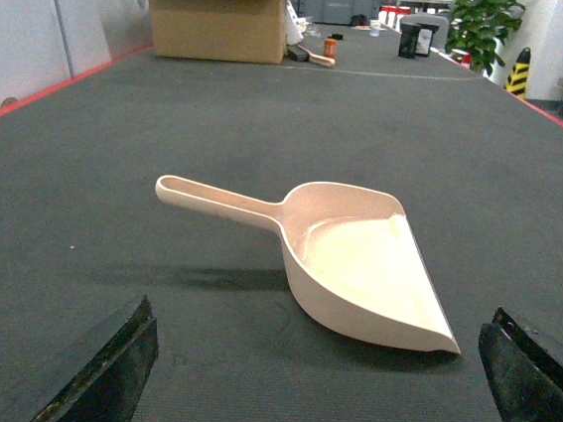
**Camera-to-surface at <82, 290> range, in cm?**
39.5

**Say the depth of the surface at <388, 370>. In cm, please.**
31.9

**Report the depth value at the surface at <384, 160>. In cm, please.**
71.8

